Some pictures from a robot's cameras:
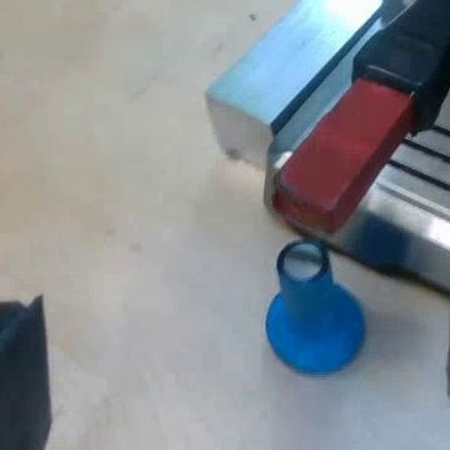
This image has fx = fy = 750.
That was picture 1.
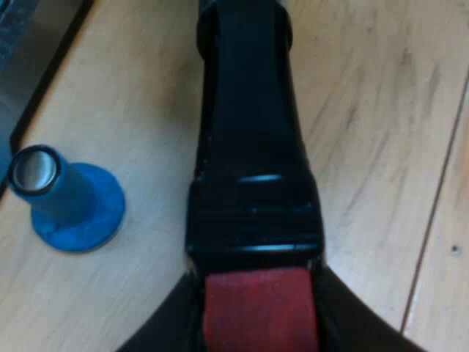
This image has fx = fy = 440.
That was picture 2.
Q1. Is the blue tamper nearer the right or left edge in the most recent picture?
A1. left

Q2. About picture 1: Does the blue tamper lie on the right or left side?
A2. right

